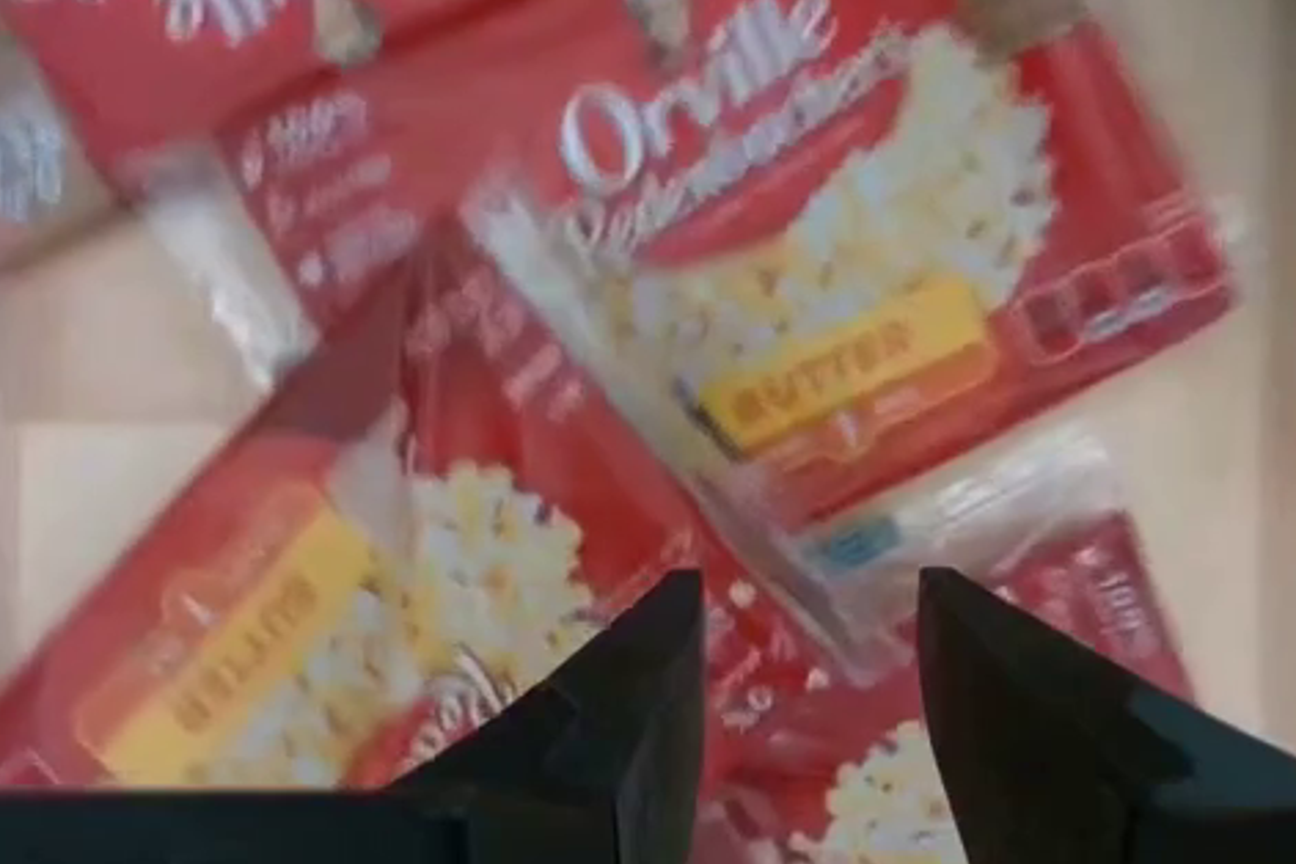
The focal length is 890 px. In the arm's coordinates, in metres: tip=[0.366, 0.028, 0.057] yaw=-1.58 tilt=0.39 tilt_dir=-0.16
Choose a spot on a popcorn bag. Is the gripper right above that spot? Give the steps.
Popcorn bag: at (832, 859)
Where the gripper would land: (780, 555)
Error right in the picture ≈ 0.010 m
Error up in the picture ≈ -0.057 m
Picture right, in the arm's axes = (cos(yaw), sin(yaw)) = (cos(-1.58), sin(-1.58)) = (-0.009, -1.000)
Picture up, in the arm's axes = (-sin(yaw), cos(yaw)) = (1.000, -0.009)
Move = error right × picture right + error up × picture up = 0.010 × (-0.009, -1.000) + (-0.057) × (1.000, -0.009) = (-0.057, -0.009) m
Target = tip + move = (0.366, 0.028) + (-0.057, -0.009) = (0.309, 0.019) m
Length of the move = √((-0.057)² + (-0.009)²) = 0.058 m
Lined up (within 0.02 m)? 0.058 ≥ 0.02, so no
